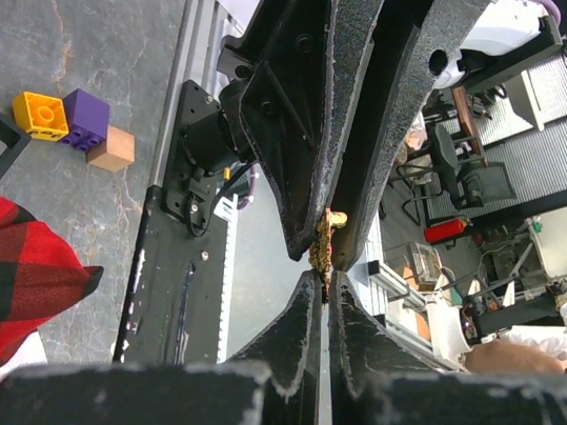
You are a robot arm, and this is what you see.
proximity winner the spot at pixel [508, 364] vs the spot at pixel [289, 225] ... the spot at pixel [289, 225]
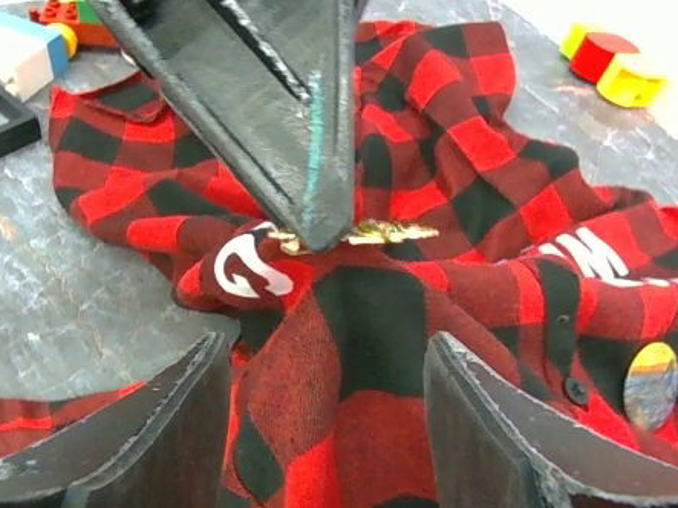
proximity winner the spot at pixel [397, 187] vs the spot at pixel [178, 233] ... the spot at pixel [178, 233]
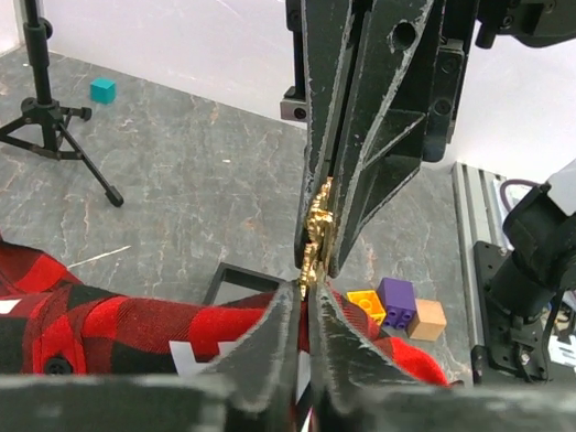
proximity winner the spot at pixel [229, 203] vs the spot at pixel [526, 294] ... the spot at pixel [526, 294]
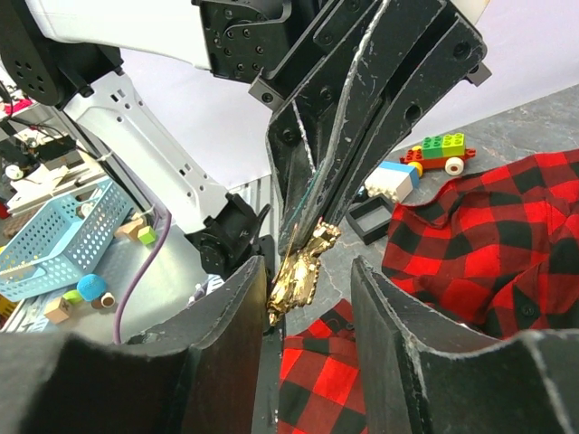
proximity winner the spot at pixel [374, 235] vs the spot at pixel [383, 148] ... the spot at pixel [383, 148]
